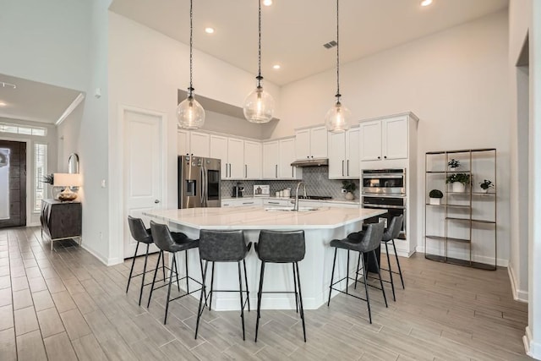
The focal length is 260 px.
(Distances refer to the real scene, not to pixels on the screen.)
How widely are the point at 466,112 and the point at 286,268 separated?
12.9ft

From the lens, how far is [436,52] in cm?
452

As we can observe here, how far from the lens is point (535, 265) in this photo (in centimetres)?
192

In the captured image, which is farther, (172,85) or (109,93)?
(172,85)

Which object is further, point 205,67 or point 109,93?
point 205,67

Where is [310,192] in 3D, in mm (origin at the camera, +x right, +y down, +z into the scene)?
(951, 280, 6207)

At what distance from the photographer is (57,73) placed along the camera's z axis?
14.4 feet

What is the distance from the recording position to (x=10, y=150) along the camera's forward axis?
271 inches

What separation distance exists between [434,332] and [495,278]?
2.02 metres

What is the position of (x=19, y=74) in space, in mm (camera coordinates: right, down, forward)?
(-3812, -1607, 3984)

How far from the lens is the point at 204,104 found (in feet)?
18.5

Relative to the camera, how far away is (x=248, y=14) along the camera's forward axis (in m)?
4.05

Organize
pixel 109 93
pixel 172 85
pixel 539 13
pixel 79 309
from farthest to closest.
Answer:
pixel 172 85
pixel 109 93
pixel 79 309
pixel 539 13

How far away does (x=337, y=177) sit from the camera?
5.41m

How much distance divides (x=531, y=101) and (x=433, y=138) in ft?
8.76

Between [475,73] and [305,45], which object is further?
[305,45]

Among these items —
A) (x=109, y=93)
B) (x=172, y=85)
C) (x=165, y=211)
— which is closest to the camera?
(x=165, y=211)

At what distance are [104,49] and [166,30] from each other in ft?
3.38

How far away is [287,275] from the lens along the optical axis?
2.67m

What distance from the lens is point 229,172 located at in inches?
238

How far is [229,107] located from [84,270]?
401 centimetres

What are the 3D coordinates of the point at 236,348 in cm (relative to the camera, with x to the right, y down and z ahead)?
(-27, 131, 204)

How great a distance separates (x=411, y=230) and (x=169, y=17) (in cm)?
522
